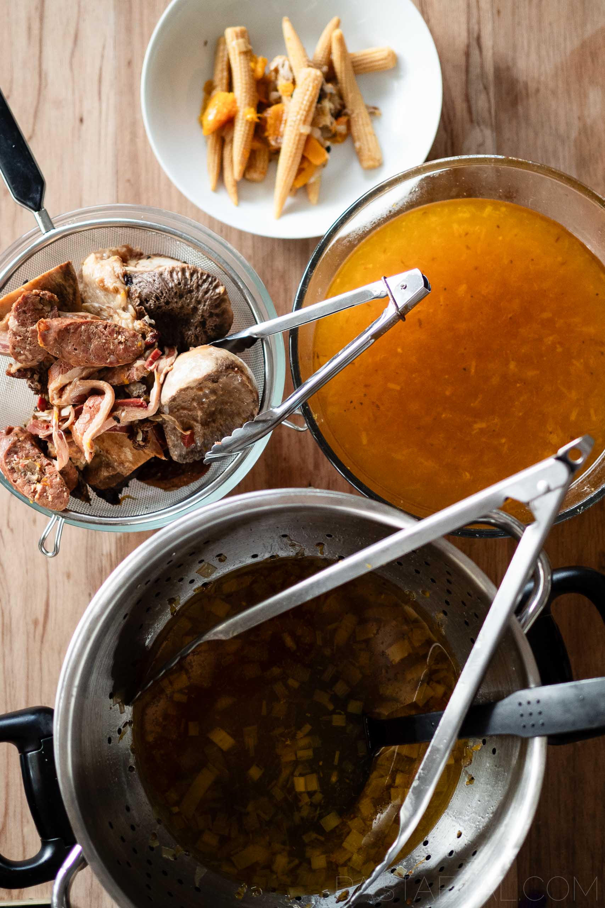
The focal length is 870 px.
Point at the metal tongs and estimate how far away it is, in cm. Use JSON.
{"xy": [500, 609], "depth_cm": 41.3}
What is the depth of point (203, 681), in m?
0.535
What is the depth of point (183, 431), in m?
0.532
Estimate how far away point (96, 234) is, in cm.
58.7
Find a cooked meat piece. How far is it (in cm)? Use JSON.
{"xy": [206, 400], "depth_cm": 52.3}
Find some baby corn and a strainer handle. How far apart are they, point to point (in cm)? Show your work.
Baby corn: pixel (217, 136), depth: about 59.5 cm
Strainer handle: pixel (540, 570), depth: about 45.1 cm
Offset across the image: about 33.2 cm
Depth offset = 59.5 - 45.1 = 14.4 cm
Straight-line distance = sqrt(offset across the image^2 + depth offset^2) = sqrt(33.2^2 + 14.4^2) = 36.2 cm
